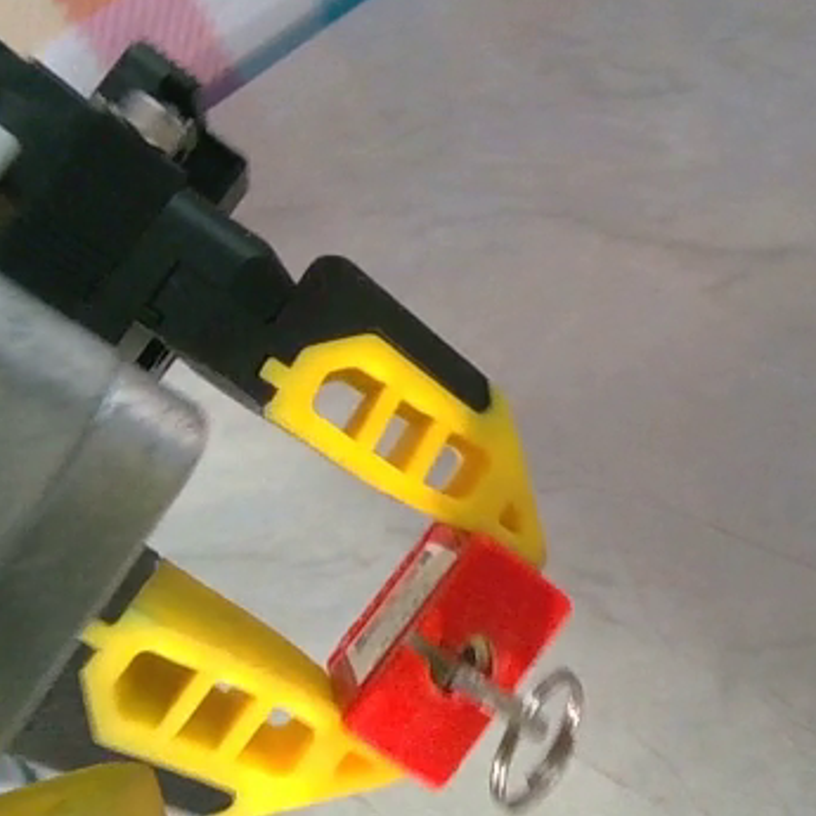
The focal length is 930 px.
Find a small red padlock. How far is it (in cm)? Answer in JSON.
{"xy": [467, 604], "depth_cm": 14.9}
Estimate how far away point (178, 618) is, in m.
0.142
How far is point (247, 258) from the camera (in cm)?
13.0
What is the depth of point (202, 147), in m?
0.149
